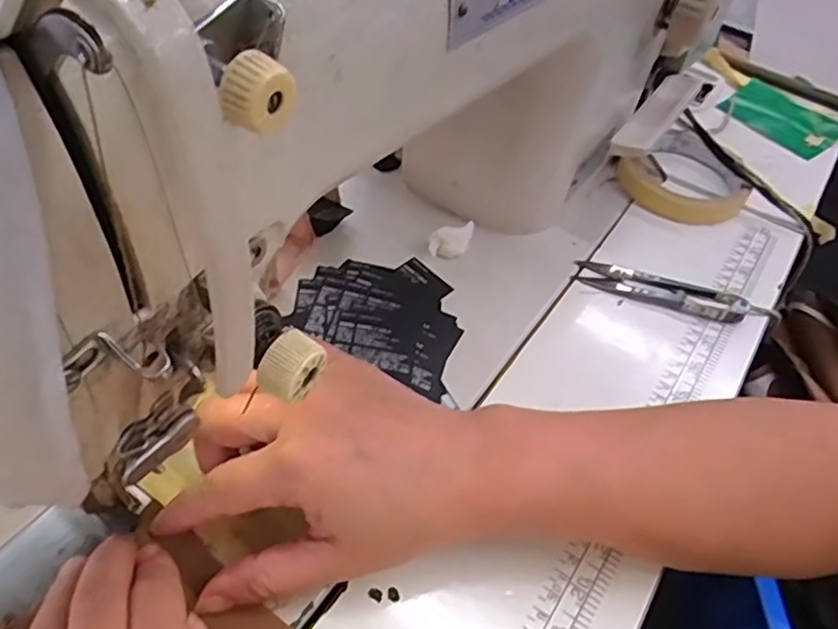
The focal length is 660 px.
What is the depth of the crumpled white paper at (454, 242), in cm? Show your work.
Edges: (427, 244), (473, 234)
Physical size ≈ 2.8 cm
Size in pixels = sqrt((473 - 427)^2 + (244 - 234)^2) = 47 px
Distance = focal length * physical size / size in pixels = 660 * 2.8 / 47 = 39.3 cm
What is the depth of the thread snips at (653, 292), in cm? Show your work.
Edges: (578, 266), (751, 310)
Physical size ≈ 11.0 cm
Size in pixels = sqrt((751 - 578)^2 + (310 - 266)^2) = 179 px
Distance = focal length * physical size / size in pixels = 660 * 11.0 / 179 = 40.6 cm
